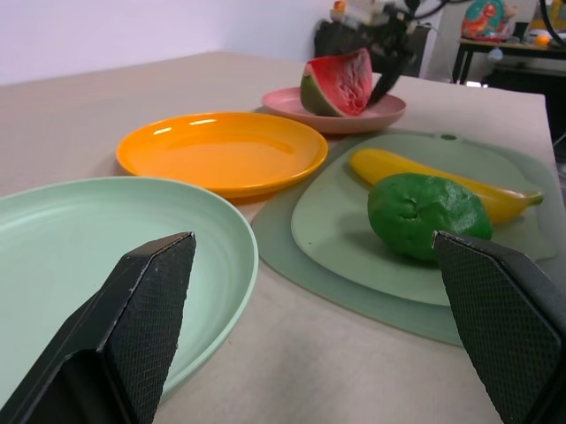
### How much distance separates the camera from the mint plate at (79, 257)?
Maybe 0.206 m.

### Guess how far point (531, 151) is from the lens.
It's about 0.383 m away.

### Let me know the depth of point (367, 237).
Looks like 0.232 m.

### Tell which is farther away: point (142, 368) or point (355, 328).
Point (355, 328) sits farther back.

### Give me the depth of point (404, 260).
It's about 0.212 m away.

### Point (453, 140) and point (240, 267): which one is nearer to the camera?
That's point (240, 267).

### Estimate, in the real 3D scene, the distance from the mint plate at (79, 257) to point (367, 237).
That's roughly 0.180 m.

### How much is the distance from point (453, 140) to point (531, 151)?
Close to 0.082 m.

